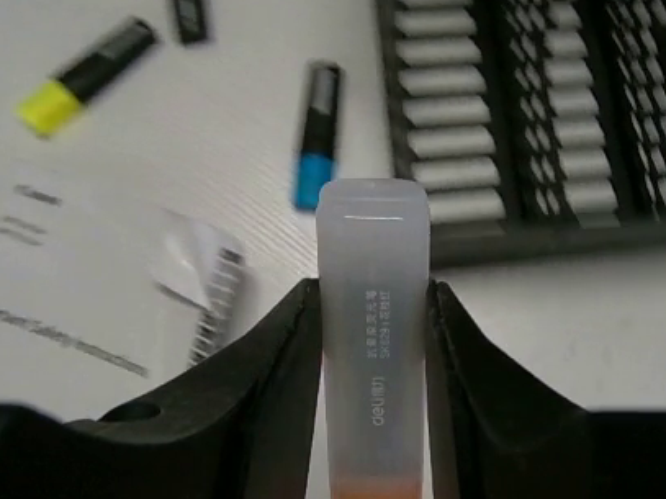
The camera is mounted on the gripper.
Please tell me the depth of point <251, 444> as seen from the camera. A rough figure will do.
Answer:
Approximately 7 cm.
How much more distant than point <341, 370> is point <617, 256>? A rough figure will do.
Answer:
Approximately 28 cm.
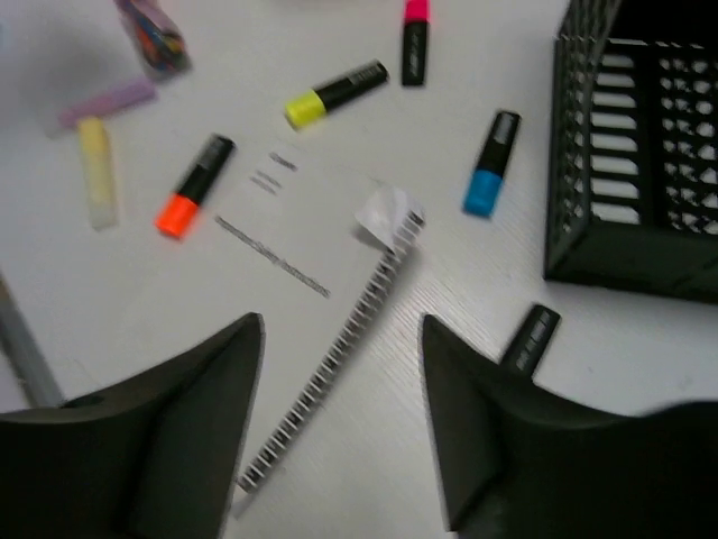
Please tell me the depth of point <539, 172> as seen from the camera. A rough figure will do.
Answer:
Approximately 38 cm.
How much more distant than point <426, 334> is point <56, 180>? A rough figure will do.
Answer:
Approximately 29 cm.
